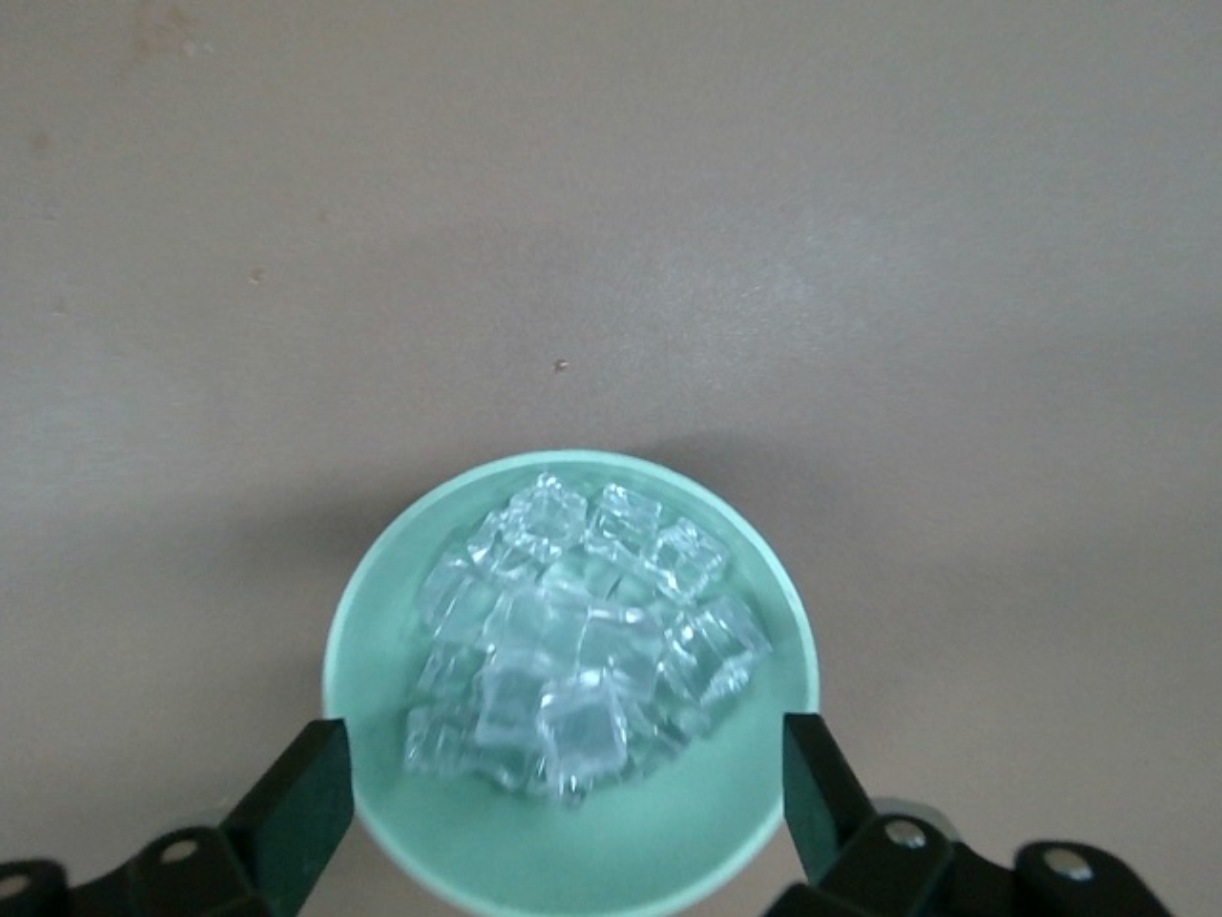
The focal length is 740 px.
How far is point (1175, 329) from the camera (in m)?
0.242
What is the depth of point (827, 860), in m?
0.115
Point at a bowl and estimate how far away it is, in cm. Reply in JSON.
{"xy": [652, 845], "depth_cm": 21.9}
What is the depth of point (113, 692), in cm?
25.3
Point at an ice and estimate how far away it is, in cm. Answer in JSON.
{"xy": [684, 562], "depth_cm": 21.4}
